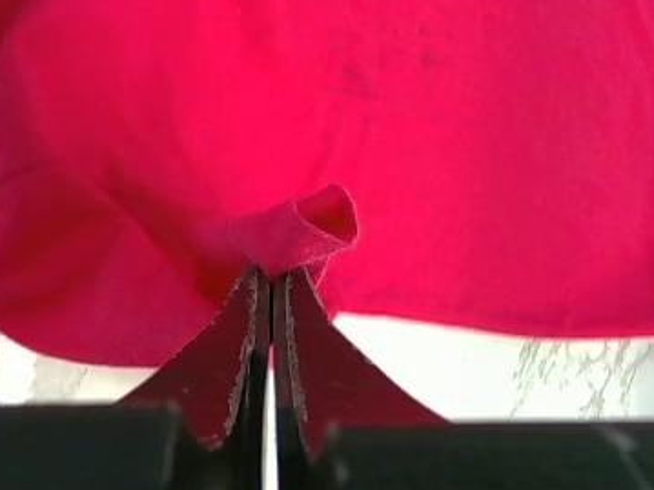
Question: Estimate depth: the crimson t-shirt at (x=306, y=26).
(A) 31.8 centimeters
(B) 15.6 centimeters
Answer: (A) 31.8 centimeters

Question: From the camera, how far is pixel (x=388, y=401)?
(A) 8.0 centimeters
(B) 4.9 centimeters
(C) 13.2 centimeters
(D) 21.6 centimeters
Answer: (A) 8.0 centimeters

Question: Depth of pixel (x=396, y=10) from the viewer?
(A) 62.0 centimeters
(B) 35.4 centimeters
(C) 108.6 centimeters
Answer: (B) 35.4 centimeters

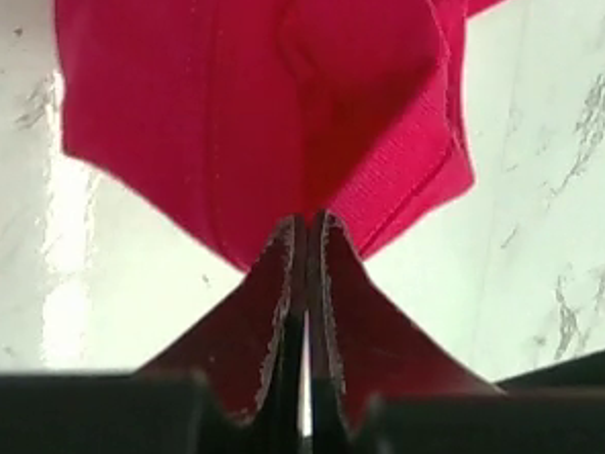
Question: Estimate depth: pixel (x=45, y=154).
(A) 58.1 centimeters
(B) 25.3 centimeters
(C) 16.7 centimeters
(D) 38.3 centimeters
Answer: (B) 25.3 centimeters

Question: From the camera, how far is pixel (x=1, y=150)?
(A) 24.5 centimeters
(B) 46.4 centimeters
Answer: (A) 24.5 centimeters

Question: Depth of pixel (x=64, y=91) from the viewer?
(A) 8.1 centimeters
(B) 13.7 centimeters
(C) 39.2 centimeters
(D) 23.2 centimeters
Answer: (D) 23.2 centimeters

